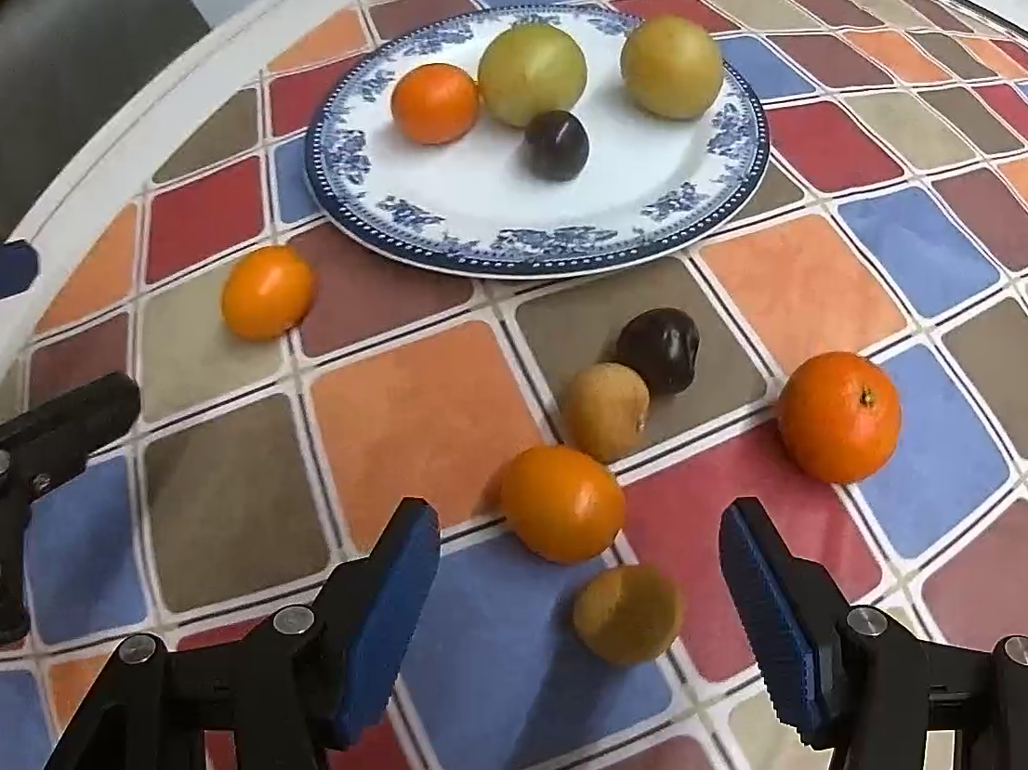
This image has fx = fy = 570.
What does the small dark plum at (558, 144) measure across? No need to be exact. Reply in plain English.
25 mm or so.
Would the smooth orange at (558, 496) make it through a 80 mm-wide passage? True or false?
true
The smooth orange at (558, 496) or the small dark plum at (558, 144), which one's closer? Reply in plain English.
The smooth orange.
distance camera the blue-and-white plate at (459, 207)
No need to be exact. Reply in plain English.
Somewhere near 223 mm.
